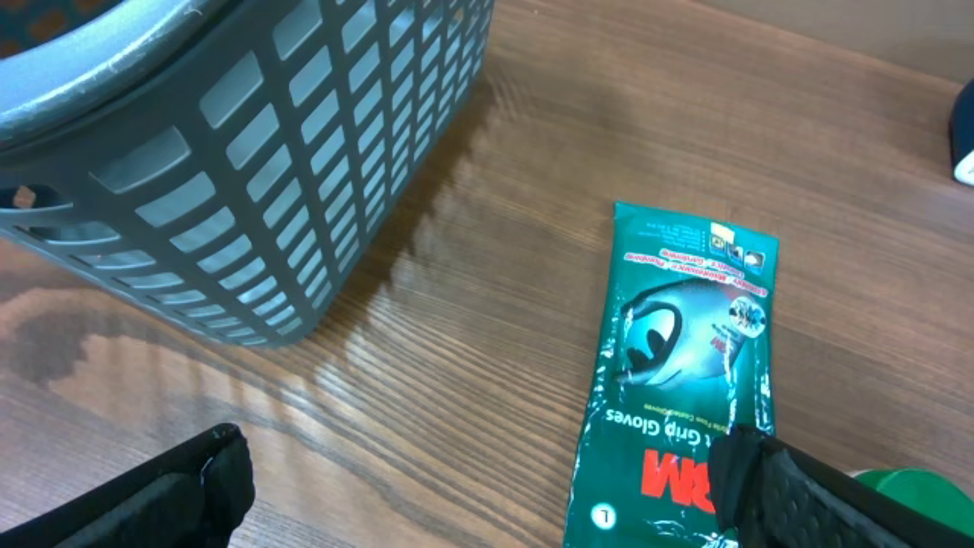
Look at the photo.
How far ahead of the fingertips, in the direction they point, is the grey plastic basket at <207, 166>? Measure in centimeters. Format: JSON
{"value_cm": 9.4}
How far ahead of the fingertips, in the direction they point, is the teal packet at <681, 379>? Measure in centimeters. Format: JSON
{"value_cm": 21.5}
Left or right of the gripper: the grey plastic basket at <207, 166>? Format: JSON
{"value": "left"}
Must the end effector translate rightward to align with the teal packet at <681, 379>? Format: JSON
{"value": true}
